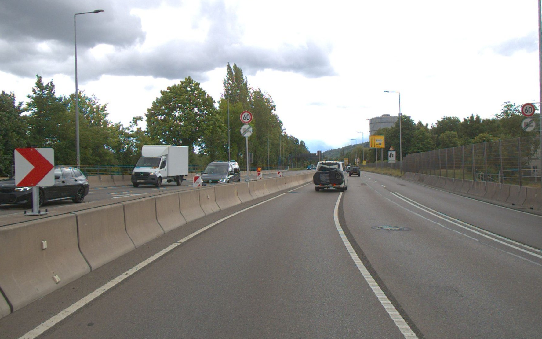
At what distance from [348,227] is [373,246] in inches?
126

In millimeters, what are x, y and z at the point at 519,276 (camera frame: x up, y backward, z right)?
(-1535, -7409, 3736)

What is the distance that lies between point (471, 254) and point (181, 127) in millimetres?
54155

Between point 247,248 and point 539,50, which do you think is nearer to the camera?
point 247,248

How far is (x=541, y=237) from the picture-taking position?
38.8 feet

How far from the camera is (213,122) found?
2436 inches

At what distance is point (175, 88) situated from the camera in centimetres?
6278

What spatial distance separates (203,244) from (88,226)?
9.56ft

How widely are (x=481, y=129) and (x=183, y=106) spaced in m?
37.0

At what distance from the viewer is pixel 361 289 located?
6.42m

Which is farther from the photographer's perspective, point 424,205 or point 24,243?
point 424,205

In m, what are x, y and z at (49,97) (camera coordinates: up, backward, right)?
(4.87, -34.98, -15.70)

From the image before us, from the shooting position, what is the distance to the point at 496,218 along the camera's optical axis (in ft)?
52.2

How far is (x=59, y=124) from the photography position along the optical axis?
120 ft

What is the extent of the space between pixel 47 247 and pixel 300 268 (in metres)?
3.62

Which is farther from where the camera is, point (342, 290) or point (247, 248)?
point (247, 248)

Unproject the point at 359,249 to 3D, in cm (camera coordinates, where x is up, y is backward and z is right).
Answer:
(-147, -949, 170)

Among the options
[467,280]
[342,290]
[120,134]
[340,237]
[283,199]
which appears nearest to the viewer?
[342,290]

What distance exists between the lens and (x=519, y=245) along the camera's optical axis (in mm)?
10515

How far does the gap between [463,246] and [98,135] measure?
3631cm

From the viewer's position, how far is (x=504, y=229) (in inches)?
517

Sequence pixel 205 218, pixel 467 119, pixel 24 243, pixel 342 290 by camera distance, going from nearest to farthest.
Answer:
1. pixel 24 243
2. pixel 342 290
3. pixel 205 218
4. pixel 467 119

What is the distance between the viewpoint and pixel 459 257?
8872 mm
